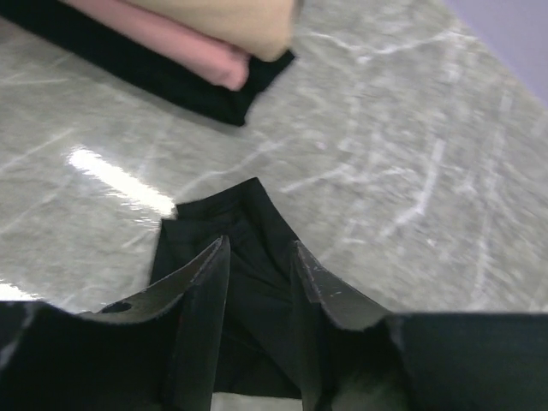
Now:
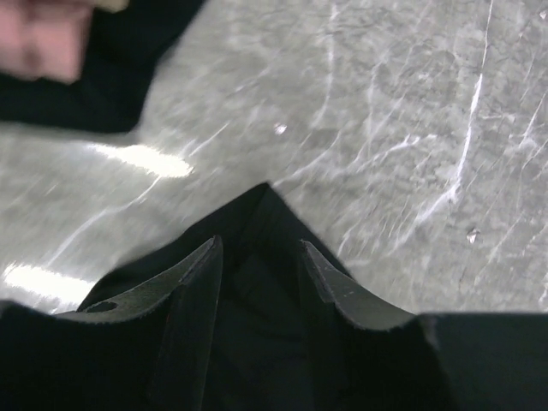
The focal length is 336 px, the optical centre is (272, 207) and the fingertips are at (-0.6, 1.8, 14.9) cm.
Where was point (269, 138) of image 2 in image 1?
[314, 150]
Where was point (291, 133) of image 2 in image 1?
[327, 149]
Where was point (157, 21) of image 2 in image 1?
[268, 70]
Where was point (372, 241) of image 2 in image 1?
[368, 228]
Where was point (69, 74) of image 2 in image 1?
[234, 86]
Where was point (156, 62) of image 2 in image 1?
[257, 92]
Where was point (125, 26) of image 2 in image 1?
[256, 69]
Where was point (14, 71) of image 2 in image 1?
[211, 80]
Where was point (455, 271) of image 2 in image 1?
[418, 262]
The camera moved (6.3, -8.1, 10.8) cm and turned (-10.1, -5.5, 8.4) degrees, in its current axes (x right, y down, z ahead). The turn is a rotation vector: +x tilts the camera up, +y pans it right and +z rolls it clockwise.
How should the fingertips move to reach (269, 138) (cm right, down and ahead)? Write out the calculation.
Same point in image 1: (314, 150)
Lens distortion: small
Corrected for the turn = (314, 150) rotated by (10.1, 5.5, -8.4) degrees = (336, 77)
Shift in x = 336 − 269 = 67 px
Pixels from centre = 336 − 272 = 64 px
Depth = (focal length × move right − pixels from centre × move ahead) ÷ shift = (336 × 6.3 − 64 × 10.8) ÷ 67 = (2116.8 − 691.2) ÷ 67 = 1425.6 ÷ 67 = 21.3 cm
Right of the camera = (x − centre x) × depth ÷ focal length = (269 − 272) × 21.3 ÷ 336 = -0.2 cm
Down from the camera = (y − centre y) × depth ÷ focal length = (138 − 207) × 21.3 ÷ 336 = -4.4 cm
Offset = (right, down, depth) − fingertips = (-0.2, -4.4, 21.3) − (-0.6, 1.8, 14.9) = (0.4, -6.2, 6.4) cm
Would closing now pinch that exact spot? no
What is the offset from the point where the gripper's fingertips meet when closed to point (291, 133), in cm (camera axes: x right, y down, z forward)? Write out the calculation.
Same point in image 1: (327, 149)
Lens distortion: small
Corrected for the turn = (327, 149) rotated by (10.1, 5.5, -8.4) degrees = (350, 73)
Shift in y = 73 − 133 = -60 px
Pixels from centre = 73 − 207 = -134 px
Depth = (focal length × move down − pixels from centre × move ahead) ÷ shift = (336 × (-8.1) − (-134) × 10.8) ÷ (-60) = (-2721.6 − (-1447.2)) ÷ (-60) = -1274.4 ÷ (-60) = 21.2 cm
Right of the camera = (x − centre x) × depth ÷ focal length = (291 − 272) × 21.2 ÷ 336 = 1.2 cm
Down from the camera = (y − centre y) × depth ÷ focal length = (133 − 207) × 21.2 ÷ 336 = -4.7 cm
Offset = (right, down, depth) − fingertips = (1.2, -4.7, 21.2) − (-0.6, 1.8, 14.9) = (1.8, -6.5, 6.3) cm
Would closing now pinch that exact spot? no
